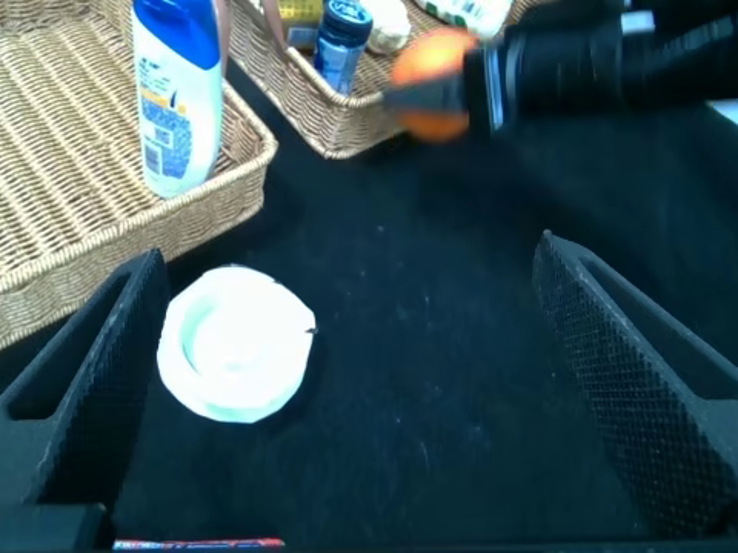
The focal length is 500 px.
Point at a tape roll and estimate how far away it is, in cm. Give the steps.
Pixel: (237, 341)
Edges: (215, 420), (255, 270)
Apparent span = √((255 - 215)² + (420 - 270)²) = 155 px
Actual span ≈ 10.4 cm
Depth = focal length · actual span / apparent span = 500 · 10.4 / 155 = 33.5 cm
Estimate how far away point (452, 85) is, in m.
0.307
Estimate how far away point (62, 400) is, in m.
0.080
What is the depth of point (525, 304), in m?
0.430
